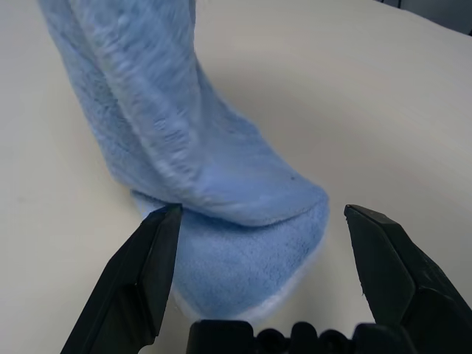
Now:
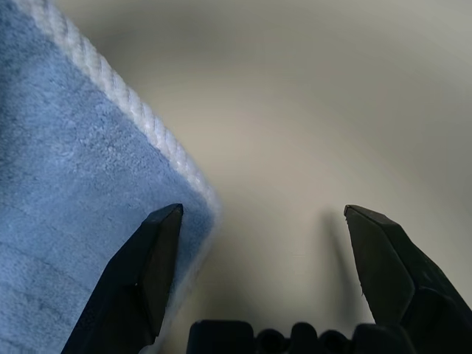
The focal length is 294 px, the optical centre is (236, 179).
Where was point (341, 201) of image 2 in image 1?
hidden
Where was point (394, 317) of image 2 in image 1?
on the gripper
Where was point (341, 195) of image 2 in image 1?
hidden
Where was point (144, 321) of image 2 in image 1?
on the gripper
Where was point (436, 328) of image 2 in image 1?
on the gripper
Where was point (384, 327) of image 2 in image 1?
on the gripper
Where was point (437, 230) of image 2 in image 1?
out of view
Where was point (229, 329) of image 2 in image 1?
on the gripper
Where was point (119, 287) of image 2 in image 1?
on the gripper
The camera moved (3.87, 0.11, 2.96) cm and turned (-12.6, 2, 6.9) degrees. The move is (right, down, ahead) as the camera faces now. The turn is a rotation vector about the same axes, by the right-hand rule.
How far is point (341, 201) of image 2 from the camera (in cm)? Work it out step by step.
Same point in image 1: hidden, so can't triangulate
Depth by eye: about 14.2 cm
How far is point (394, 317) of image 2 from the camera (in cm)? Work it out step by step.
Same point in image 1: it moves with the camera, so can't triangulate
Depth by eye: about 8.1 cm
